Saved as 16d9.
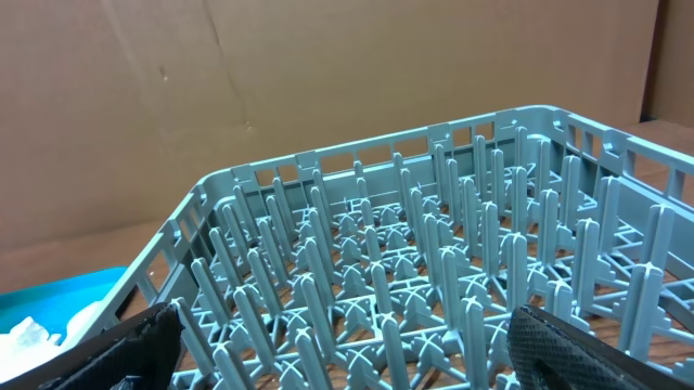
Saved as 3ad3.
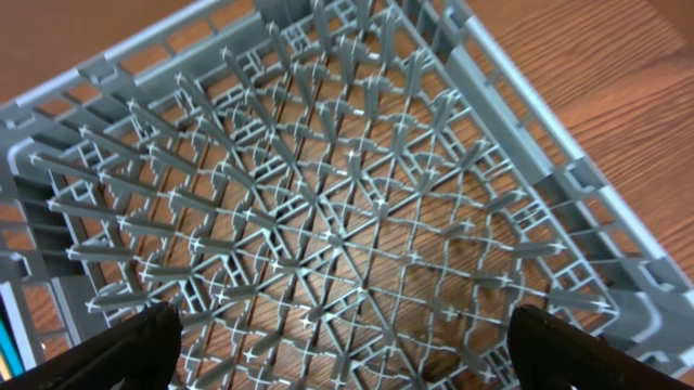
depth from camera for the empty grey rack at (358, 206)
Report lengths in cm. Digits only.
39

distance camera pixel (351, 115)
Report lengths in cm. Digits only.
41

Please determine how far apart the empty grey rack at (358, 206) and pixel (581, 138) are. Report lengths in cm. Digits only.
26

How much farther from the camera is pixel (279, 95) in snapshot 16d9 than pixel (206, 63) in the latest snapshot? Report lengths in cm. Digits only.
15

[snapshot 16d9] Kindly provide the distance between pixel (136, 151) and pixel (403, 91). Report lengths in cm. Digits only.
46

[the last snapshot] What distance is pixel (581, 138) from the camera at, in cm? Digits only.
39

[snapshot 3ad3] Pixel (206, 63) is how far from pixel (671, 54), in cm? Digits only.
54

